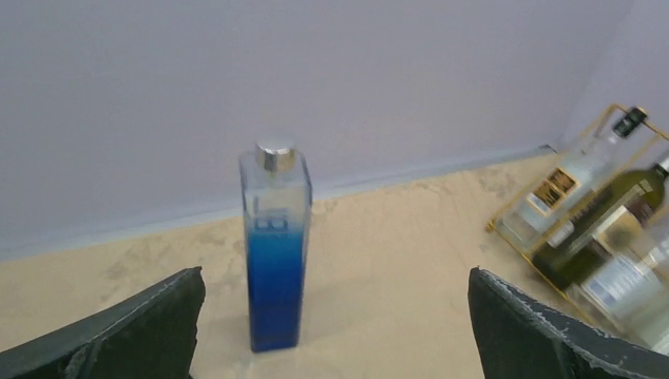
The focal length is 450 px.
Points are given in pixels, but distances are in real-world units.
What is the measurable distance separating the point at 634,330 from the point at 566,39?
507 mm

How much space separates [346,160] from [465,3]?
313 mm

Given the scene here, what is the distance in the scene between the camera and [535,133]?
0.95 metres

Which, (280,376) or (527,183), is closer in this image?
(280,376)

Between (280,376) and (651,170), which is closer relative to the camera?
(280,376)

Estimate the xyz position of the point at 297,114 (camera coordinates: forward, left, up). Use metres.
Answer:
(0.693, 0.056, 0.113)

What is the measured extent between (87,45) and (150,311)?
518 mm

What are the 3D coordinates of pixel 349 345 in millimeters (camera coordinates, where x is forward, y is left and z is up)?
(585, -20, -204)

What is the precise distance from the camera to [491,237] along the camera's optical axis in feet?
2.47

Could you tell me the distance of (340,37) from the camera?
63.6cm

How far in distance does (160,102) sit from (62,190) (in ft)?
0.62

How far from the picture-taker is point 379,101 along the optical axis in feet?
2.42

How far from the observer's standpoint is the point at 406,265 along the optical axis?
692 millimetres

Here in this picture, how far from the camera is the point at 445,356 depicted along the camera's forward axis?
0.58 meters

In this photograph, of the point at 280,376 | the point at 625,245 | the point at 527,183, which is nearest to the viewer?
the point at 280,376

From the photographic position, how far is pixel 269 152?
14.77 inches

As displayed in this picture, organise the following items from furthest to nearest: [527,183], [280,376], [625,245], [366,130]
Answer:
[527,183]
[366,130]
[625,245]
[280,376]

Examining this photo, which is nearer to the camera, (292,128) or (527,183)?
(292,128)

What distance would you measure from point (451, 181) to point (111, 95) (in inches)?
22.73

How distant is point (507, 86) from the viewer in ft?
2.69

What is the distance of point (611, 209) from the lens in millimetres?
619

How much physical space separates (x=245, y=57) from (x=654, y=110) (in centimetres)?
72.5

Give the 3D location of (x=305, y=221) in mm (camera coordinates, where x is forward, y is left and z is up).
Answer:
(426, 27, -30)
